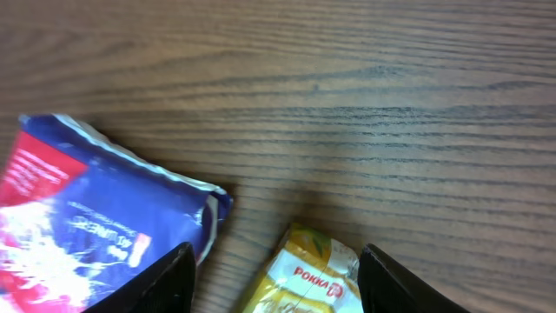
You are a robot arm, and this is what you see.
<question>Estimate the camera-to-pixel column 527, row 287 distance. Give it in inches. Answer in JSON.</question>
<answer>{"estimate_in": 6.1}</answer>
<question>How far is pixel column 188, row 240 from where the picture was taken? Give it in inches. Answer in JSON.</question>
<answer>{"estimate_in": 5.5}</answer>
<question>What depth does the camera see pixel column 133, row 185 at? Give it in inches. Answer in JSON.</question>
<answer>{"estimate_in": 5.6}</answer>
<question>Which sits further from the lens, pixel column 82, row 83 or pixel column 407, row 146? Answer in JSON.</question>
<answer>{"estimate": "pixel column 82, row 83"}</answer>
